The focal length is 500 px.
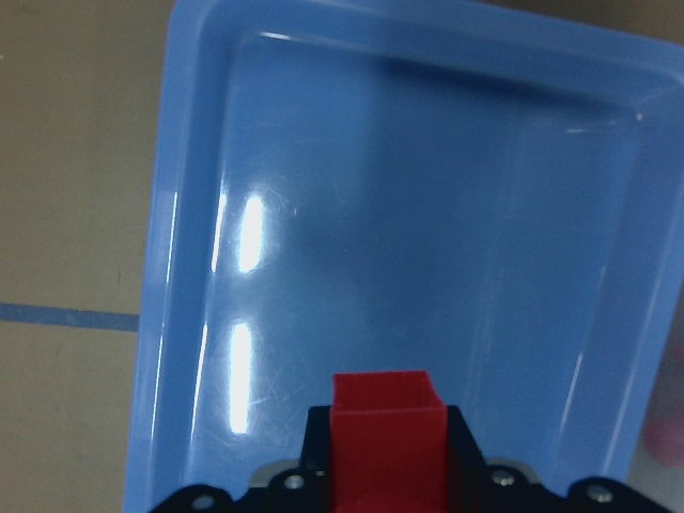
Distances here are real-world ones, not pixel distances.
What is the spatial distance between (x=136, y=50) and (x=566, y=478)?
0.333 metres

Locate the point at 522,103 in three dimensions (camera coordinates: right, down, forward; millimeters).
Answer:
(91, -80, 254)

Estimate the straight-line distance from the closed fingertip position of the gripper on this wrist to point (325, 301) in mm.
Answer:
116

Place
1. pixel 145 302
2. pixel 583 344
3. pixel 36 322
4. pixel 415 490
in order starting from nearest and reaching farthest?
pixel 415 490
pixel 145 302
pixel 36 322
pixel 583 344

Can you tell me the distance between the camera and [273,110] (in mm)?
248

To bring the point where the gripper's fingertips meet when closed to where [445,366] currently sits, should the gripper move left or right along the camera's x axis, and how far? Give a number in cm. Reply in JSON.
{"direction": "right", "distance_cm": 4.4}

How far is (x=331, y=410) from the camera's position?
5.56 inches

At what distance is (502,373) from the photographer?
0.934 feet

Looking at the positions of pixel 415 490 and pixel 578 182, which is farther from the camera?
pixel 578 182

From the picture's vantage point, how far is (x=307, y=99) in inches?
9.76

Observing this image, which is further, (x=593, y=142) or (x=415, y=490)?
(x=593, y=142)

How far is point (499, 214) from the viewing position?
26.6cm

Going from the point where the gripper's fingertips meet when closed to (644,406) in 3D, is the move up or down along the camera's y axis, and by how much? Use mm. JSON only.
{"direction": "down", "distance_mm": 23}

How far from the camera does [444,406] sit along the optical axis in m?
0.137

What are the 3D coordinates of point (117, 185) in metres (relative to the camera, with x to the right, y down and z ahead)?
(-0.115, -0.037, 0.249)

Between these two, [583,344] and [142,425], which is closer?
[142,425]

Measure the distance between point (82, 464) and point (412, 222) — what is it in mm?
228

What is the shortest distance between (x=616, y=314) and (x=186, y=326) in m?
0.232

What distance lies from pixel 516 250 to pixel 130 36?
0.734 feet

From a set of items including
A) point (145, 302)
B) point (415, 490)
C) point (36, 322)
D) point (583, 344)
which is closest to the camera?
point (415, 490)

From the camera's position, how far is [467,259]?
0.885 ft

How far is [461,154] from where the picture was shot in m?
0.259

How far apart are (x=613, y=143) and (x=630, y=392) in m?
0.135

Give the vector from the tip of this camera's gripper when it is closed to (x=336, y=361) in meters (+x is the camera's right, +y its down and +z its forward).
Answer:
(-0.017, 0.000, 0.116)

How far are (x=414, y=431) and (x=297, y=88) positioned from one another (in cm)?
17.8

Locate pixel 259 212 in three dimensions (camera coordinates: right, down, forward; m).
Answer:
(-0.044, -0.024, 0.257)

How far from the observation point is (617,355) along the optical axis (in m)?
0.274
